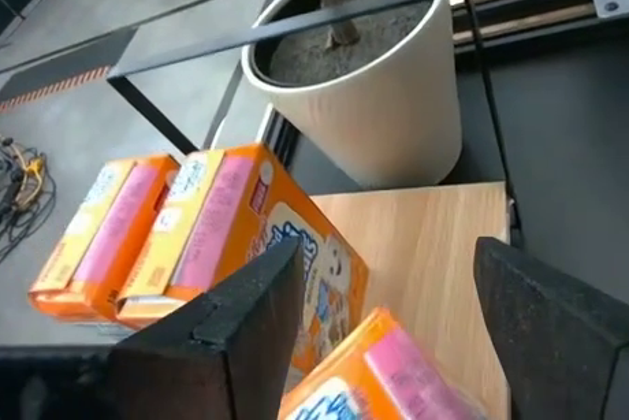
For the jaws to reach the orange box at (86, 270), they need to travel 4.4 inches left, 1.4 inches down and 2.0 inches forward.
